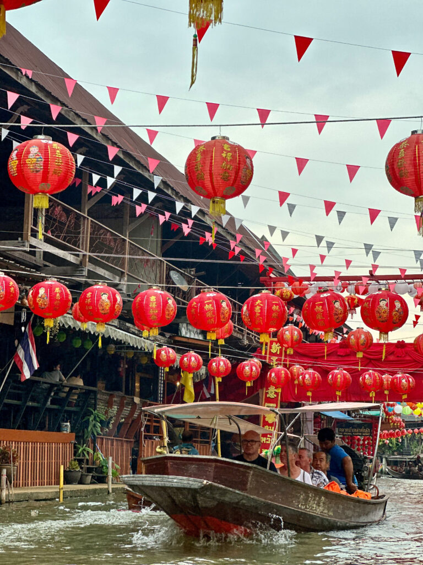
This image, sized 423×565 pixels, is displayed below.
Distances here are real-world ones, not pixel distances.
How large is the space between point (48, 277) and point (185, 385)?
891 cm

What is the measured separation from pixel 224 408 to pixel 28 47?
28.4 ft

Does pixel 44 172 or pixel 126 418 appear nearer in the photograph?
pixel 44 172

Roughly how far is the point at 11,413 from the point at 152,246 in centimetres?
575

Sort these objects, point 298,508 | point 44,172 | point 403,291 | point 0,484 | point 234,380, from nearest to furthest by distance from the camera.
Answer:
point 44,172
point 298,508
point 0,484
point 403,291
point 234,380

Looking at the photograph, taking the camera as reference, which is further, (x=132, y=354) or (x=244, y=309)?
(x=132, y=354)

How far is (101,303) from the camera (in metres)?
12.5

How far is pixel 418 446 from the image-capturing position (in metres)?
61.5

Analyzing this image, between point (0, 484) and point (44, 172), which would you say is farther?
point (0, 484)

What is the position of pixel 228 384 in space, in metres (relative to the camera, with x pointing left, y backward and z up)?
(-0.59, -25.98, -3.57)

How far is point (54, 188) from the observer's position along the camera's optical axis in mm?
8992

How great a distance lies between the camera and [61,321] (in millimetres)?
14852

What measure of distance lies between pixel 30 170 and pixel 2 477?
7158 millimetres

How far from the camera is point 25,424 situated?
55.7 feet

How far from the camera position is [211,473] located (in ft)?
32.6

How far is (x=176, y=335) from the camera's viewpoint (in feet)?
67.4

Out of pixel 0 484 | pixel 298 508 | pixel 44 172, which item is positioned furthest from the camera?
pixel 0 484

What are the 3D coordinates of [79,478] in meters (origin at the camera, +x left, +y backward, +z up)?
(3.18, -17.80, -4.72)

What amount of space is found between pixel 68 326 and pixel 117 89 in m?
7.17

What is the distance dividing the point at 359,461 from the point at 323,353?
261 inches

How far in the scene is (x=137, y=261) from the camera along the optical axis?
18.5 metres

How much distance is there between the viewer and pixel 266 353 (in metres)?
24.0

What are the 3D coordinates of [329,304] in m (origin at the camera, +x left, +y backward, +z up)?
(-2.21, -13.88, -0.41)
